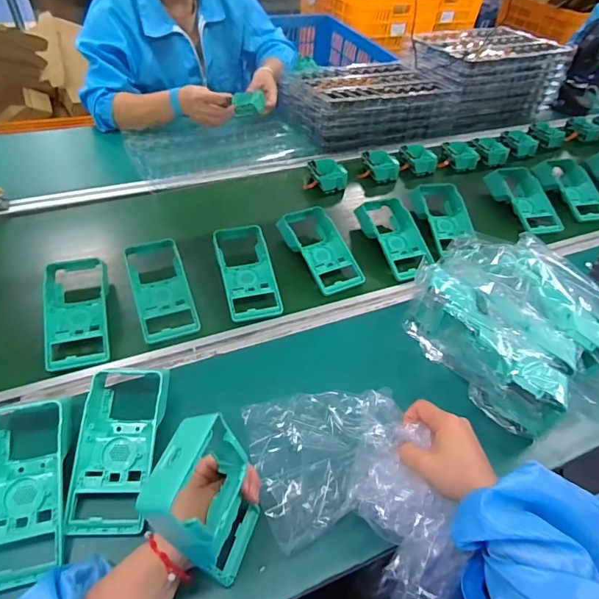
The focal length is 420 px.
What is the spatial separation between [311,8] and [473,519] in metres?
2.506

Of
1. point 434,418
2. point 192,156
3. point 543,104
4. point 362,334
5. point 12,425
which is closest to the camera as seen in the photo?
point 434,418

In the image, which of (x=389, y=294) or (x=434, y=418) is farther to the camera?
(x=389, y=294)

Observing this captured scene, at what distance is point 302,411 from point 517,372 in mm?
257

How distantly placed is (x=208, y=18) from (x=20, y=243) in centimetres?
71.6

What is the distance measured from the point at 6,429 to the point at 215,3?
1.081 m

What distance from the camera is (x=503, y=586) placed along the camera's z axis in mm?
344

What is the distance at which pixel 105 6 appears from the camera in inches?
36.78

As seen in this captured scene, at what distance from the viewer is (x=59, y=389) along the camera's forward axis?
0.521m

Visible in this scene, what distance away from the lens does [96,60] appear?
938 mm

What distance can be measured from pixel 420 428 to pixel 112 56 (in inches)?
39.33

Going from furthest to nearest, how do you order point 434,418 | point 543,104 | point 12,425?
point 543,104
point 12,425
point 434,418

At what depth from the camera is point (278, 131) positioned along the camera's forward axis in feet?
3.549

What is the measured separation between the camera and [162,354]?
1.854ft

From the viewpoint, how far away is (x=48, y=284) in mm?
602

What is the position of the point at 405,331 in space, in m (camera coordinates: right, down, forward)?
(0.159, 0.049, 0.628)

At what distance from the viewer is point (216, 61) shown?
3.759ft

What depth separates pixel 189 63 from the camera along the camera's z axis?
1.050 m

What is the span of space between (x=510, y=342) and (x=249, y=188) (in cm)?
63.2

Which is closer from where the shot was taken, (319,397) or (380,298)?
(319,397)

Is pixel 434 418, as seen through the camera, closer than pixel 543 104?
Yes

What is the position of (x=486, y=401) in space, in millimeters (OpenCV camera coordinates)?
(247, 136, 554)

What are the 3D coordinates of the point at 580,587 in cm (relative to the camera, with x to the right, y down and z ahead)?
(21.2, 21.8, 31.3)
